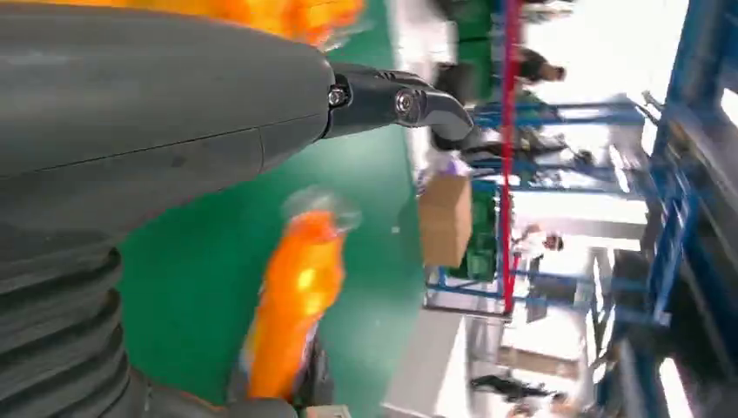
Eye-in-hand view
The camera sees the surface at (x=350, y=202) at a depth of 0.693 metres.
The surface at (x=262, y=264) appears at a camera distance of 0.493 metres.
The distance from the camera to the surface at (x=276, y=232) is 0.516 metres.
